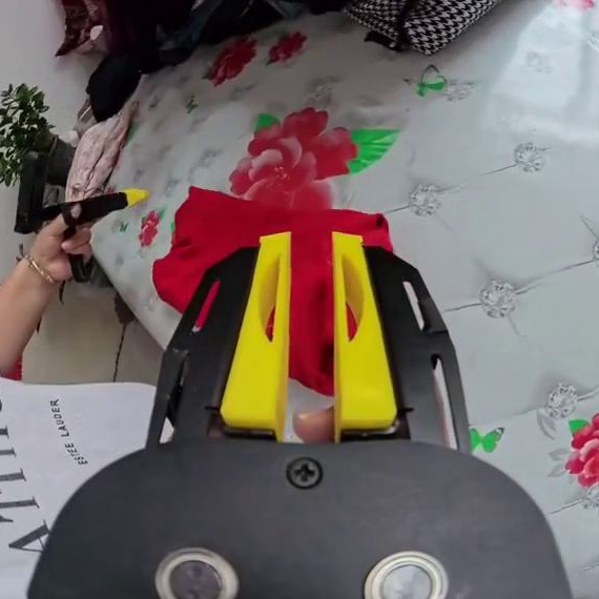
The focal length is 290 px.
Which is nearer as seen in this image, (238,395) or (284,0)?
(238,395)

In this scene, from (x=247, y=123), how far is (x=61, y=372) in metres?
1.99

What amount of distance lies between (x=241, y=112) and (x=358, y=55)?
21.8 centimetres

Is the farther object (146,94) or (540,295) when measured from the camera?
(146,94)

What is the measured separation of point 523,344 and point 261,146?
403 millimetres

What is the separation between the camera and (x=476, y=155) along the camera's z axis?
0.23m

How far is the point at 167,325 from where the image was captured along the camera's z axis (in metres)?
0.46

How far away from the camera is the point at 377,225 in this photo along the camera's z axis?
0.913ft

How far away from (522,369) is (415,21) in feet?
1.22

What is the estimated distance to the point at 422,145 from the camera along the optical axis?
0.26 m

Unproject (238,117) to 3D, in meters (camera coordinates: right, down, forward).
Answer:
(-0.104, -0.301, 0.424)

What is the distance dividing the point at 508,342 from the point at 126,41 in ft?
3.21

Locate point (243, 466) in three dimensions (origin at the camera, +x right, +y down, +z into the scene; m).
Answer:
(-0.010, 0.032, 0.051)

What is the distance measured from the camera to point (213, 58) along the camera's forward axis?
50.4cm

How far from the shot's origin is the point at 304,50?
36.2 centimetres

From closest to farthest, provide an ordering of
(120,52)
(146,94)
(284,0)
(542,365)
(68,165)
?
(542,365) < (284,0) < (120,52) < (146,94) < (68,165)

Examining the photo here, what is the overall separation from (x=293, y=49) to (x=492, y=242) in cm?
43.3

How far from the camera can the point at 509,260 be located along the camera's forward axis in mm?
220

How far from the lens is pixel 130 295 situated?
0.54 metres

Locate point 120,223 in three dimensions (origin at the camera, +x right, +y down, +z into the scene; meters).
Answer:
(-0.433, -0.168, 0.615)

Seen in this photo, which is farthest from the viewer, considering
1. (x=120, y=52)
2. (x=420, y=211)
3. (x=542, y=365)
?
(x=120, y=52)

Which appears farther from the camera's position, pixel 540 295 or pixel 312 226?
pixel 312 226

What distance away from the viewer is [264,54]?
413 millimetres
